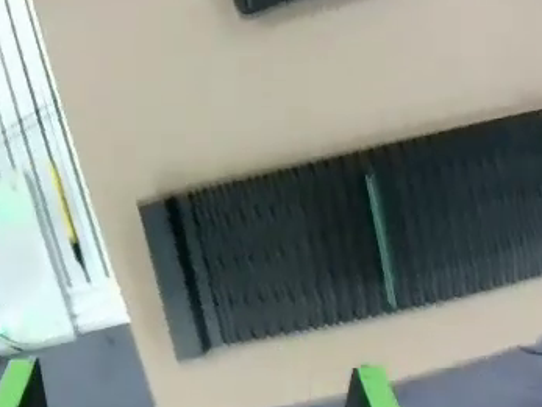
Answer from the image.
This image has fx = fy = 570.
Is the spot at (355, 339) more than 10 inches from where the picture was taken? yes
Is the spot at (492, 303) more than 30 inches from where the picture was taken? no
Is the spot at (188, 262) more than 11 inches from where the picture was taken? yes
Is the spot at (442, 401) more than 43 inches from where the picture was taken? yes
